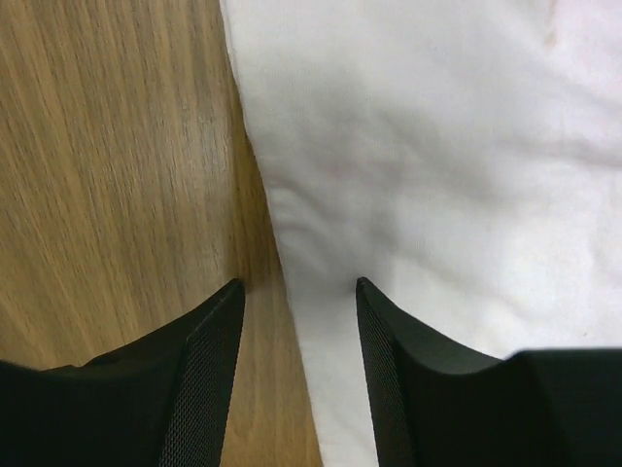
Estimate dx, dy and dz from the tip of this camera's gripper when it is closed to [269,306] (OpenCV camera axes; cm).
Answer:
(-1.2, 1.0, 0.8)

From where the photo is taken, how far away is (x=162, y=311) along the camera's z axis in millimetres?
157

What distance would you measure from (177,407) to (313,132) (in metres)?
0.089

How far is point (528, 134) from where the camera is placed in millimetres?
127

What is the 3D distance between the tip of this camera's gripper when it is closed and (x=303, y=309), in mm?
14

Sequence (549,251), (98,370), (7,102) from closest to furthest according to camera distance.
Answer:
(98,370), (7,102), (549,251)

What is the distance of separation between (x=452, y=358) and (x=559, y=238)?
0.101 meters

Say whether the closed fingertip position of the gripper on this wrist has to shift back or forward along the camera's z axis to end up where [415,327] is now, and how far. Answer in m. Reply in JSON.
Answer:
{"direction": "back", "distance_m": 0.055}

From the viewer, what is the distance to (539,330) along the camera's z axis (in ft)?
0.538

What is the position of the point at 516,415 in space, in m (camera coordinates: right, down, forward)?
(0.020, 0.018, 0.037)

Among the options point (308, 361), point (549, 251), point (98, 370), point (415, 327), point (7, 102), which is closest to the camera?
point (98, 370)

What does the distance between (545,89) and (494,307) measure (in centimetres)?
8.6

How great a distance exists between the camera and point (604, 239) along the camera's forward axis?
14.5cm

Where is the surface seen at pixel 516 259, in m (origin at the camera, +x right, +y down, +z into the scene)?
(0.079, 0.009, 0.148)

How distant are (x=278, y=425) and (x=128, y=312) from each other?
9.1 cm

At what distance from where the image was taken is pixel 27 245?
0.142 meters

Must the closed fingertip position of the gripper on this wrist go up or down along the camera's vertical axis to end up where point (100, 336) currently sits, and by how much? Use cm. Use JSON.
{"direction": "down", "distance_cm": 2.3}

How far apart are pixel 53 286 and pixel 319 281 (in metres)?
0.106

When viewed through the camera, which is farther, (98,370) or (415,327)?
(415,327)

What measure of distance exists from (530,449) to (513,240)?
125 mm

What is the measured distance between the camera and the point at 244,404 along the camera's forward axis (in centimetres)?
18.1

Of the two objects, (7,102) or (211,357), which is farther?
(7,102)

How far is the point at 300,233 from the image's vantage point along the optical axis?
0.142 metres

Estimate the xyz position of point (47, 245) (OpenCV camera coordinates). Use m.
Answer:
(-0.101, 0.004, 0.143)

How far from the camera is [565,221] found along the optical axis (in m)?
0.142

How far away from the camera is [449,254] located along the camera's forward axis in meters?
0.147

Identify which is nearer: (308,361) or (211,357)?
(211,357)
